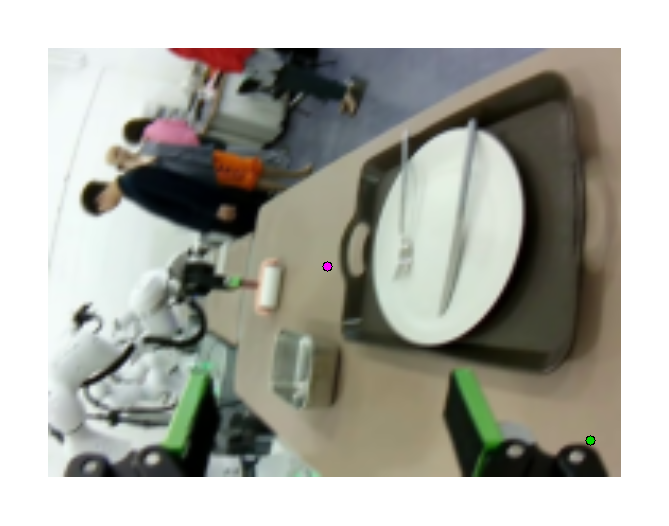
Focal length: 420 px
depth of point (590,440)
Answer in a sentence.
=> I'd estimate 0.27 meters.
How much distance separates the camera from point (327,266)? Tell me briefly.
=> Somewhere near 0.79 meters.
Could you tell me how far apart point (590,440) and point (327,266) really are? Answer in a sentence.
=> My estimate is 0.58 meters.
